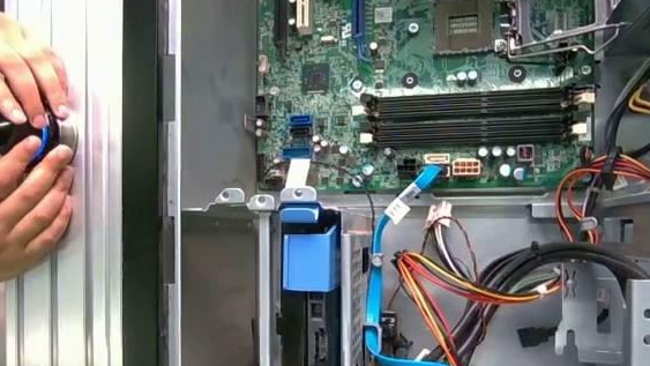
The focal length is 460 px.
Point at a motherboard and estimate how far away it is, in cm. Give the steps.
Location: (396, 68)
Endpoints: (259, 70), (594, 70)
Size in the image = 594 - 259 = 335 px
Actual size ~ 23.9 cm
Depth = focal length * actual size / size in the image = 460 * 23.9 / 335 = 32.8 cm
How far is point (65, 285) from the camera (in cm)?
42.6
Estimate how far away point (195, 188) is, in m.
0.279
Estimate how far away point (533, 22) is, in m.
0.316
